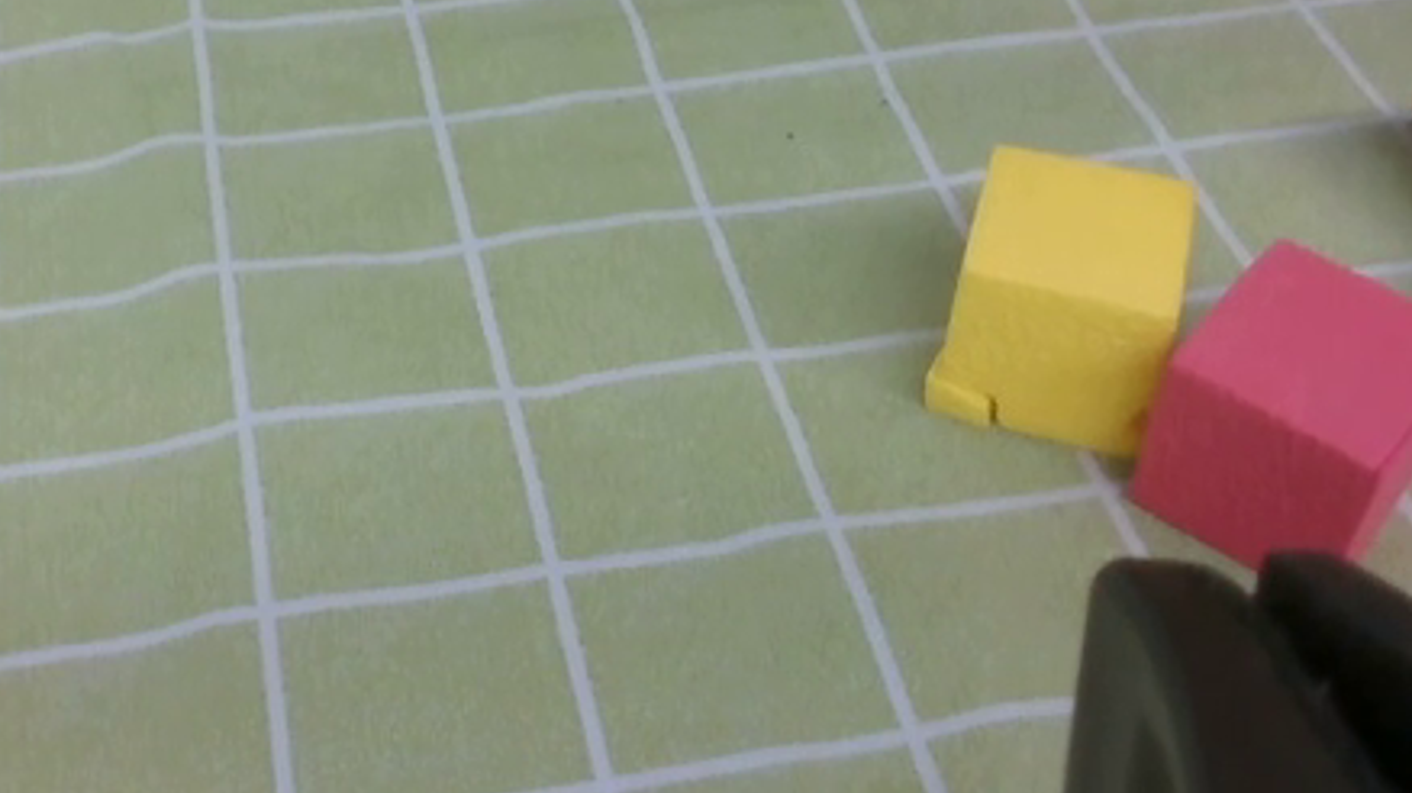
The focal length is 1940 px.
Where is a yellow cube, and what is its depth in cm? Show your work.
Position in the image: (1075, 259)
Endpoints: (1029, 432), (1107, 166)
Span in pixels = sqrt((1107 - 1029)^2 + (432 - 166)^2) = 277 px
Real span: about 5.1 cm
Depth = focal length * real span / span in pixels = 1940 * 5.1 / 277 = 35.7 cm
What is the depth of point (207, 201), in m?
0.417
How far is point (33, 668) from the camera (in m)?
0.332
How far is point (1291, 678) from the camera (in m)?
0.094
